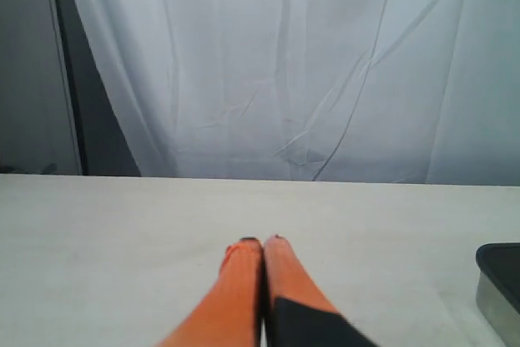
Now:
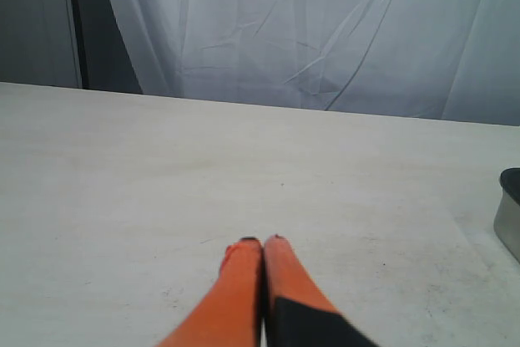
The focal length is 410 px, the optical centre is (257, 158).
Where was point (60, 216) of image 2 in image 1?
[60, 319]
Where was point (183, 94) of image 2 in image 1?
[178, 172]
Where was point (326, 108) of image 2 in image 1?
[314, 177]
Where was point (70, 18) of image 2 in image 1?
[70, 107]
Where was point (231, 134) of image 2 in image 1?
[223, 215]
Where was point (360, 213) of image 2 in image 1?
[348, 294]
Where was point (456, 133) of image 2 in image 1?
[439, 198]
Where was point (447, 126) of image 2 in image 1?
[430, 191]
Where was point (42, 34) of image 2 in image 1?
[44, 123]
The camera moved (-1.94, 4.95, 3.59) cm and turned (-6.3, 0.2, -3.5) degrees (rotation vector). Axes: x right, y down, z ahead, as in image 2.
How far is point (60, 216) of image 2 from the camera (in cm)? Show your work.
Match in image 1: (60, 319)
Lens distortion: small
Without the rotation = (60, 319) rotated by (6.3, -0.2, 3.5) degrees = (57, 257)
Disparity in y = 257 - 216 = 41 px
Pixels from centre = 257 - 158 = 99 px
Depth = (focal length * move down - pixels from centre * move ahead) / disparity = (410 * 4.95 - 99 * 3.59) / 41 = (2029.5 - 355.41) / 41 = 1674.09 / 41 = 40.8 cm
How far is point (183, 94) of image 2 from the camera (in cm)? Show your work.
Match in image 1: (178, 172)
Lens distortion: small
Without the rotation = (178, 172) rotated by (6.3, -0.2, 3.5) degrees = (177, 122)
Disparity in y = 122 - 94 = 28 px
Pixels from centre = 122 - 158 = -36 px
Depth = (focal length * move down - pixels from centre * move ahead) / disparity = (410 * 4.95 - (-36) * 3.59) / 28 = (2029.5 - (-129.24)) / 28 = 2158.74 / 28 = 77.1 cm
